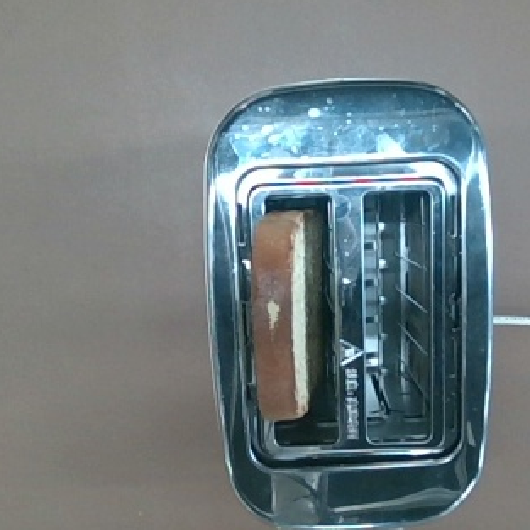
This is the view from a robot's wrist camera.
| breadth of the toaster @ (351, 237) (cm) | 15.5 |
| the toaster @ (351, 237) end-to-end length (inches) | 9.7 |
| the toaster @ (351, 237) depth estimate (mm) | 351 |
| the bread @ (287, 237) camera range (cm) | 30.7 |
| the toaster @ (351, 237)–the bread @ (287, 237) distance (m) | 0.055 |
